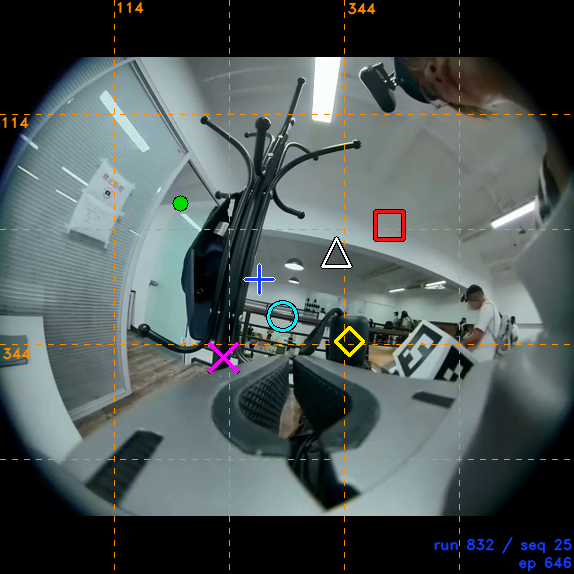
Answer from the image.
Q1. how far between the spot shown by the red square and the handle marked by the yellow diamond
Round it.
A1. ~2.6m.

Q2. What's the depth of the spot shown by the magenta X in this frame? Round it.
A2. ~0.2m.

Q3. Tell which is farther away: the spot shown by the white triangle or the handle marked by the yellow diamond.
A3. The spot shown by the white triangle.

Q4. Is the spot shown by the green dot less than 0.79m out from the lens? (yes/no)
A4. No.

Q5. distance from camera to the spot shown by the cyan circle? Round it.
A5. ~2.0m.

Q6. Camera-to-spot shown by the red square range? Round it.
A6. ~1.8m.

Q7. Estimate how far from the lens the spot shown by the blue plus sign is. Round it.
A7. ~3.7m.

